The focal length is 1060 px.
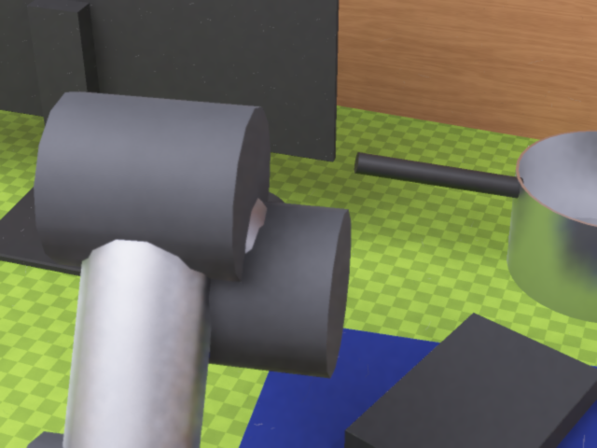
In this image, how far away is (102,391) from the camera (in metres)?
0.589

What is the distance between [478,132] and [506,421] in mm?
578

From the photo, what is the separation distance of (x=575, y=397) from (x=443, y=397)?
116 mm

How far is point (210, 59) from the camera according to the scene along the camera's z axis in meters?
1.041

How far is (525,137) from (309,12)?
51.1 cm

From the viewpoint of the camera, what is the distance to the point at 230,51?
40.52 inches

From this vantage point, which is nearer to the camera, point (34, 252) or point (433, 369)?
point (433, 369)

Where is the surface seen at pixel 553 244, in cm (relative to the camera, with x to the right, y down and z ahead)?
(25.2, 2.0, 105.2)

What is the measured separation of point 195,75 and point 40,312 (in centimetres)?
29.0

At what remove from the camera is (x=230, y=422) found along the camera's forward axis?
95.7 cm

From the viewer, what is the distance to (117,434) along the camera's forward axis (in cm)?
58.6

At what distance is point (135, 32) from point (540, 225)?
0.444 meters

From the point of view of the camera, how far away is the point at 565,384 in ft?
3.125

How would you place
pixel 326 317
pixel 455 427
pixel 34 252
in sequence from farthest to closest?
pixel 34 252 → pixel 455 427 → pixel 326 317

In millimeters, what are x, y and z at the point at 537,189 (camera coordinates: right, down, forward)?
(267, -38, 1187)

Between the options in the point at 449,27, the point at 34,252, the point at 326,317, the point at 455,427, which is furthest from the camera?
the point at 449,27

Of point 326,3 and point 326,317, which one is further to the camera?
point 326,3

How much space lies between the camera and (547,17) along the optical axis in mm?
1302

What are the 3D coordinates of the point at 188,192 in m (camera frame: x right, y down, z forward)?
(-0.059, -0.017, 0.572)

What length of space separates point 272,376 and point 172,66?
0.321 meters

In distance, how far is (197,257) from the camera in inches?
23.18

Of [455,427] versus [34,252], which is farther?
[34,252]

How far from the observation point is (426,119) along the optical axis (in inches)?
56.46
